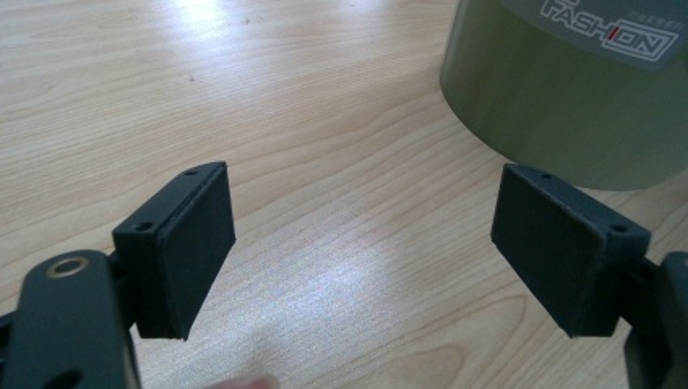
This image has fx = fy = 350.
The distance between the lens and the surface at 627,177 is 18.4 centimetres.
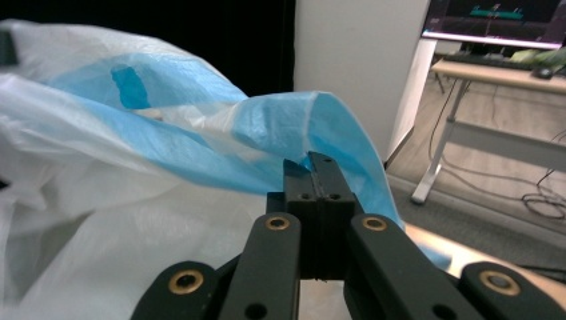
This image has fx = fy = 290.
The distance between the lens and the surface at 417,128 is 255.3 centimetres.
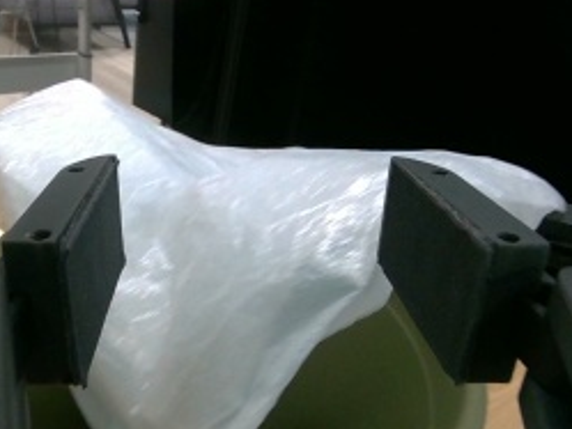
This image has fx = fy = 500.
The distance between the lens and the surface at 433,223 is 9.7 centimetres.
